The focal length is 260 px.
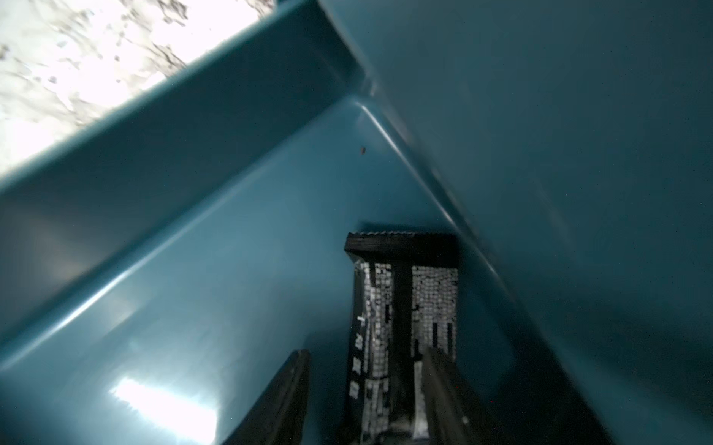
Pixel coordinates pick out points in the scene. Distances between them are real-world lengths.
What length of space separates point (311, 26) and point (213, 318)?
3.76 inches

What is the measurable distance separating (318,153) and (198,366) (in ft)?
0.292

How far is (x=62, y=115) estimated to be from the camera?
95 millimetres

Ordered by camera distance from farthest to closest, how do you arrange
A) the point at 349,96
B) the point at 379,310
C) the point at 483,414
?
the point at 349,96 > the point at 379,310 > the point at 483,414

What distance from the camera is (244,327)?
98mm

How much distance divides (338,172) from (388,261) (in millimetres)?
43

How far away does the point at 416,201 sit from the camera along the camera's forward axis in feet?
0.391

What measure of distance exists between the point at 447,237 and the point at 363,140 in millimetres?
55

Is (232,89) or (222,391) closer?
(232,89)

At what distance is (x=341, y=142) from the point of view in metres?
0.115

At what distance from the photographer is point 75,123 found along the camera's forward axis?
96 mm

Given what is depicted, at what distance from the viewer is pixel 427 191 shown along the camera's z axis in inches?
4.75

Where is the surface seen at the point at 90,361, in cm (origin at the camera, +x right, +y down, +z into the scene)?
(-8.9, 4.3, 8.6)

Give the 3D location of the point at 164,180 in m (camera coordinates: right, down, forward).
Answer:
(-0.055, -0.011, 0.073)

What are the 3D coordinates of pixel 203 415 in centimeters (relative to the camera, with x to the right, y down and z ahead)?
(-5.5, 6.4, 9.1)

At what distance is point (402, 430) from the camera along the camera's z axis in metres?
0.091

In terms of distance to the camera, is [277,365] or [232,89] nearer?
[232,89]

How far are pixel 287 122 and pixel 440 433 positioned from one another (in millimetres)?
108

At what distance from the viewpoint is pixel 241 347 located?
9.7 cm

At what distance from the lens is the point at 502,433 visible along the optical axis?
0.192ft

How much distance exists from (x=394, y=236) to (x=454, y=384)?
0.160 ft

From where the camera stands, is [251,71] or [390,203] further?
[390,203]

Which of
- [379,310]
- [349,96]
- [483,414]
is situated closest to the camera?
[483,414]
